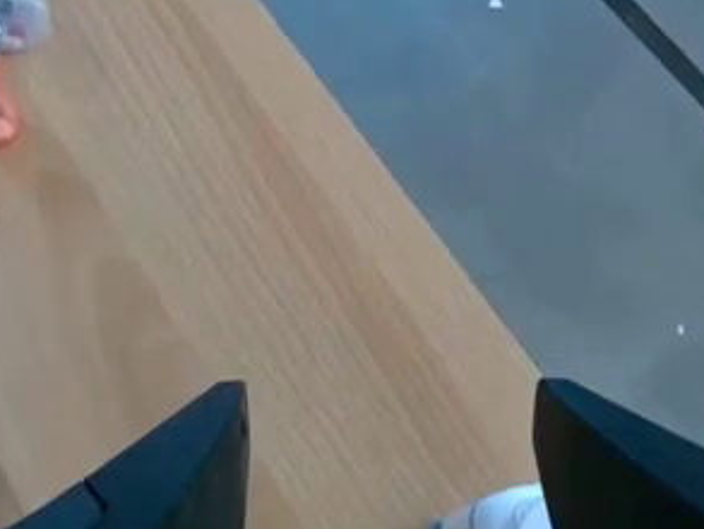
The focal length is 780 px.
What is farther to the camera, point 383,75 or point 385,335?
point 383,75

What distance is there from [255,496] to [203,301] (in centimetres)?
7.9

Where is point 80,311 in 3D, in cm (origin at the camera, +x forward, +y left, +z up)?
(29.8, 10.5, -1.8)

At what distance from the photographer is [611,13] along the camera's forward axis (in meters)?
1.85

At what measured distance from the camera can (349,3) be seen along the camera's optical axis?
1706mm

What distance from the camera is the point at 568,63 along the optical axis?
1.76 meters

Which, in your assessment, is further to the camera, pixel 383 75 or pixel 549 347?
pixel 383 75

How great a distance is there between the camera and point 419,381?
1.019 ft

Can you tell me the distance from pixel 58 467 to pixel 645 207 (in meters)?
1.55

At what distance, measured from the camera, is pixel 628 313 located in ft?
5.01

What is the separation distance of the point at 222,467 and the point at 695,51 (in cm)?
201.9

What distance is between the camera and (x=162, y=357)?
29.6cm

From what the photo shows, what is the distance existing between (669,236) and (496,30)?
59.0cm

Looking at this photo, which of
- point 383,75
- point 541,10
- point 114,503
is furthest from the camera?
point 541,10

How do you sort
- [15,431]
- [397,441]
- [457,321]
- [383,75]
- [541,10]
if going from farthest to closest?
[541,10] > [383,75] > [457,321] > [397,441] > [15,431]

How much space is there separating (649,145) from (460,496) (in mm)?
1579

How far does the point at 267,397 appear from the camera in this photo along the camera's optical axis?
0.30 metres

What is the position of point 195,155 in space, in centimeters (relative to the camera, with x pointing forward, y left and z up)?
(33.8, 6.8, 4.7)

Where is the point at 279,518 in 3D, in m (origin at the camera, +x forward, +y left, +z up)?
(0.279, 0.026, -0.092)

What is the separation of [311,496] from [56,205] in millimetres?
155

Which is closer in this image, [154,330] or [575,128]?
[154,330]

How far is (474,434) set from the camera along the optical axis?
30.5 cm

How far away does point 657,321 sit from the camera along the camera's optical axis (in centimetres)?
153.5
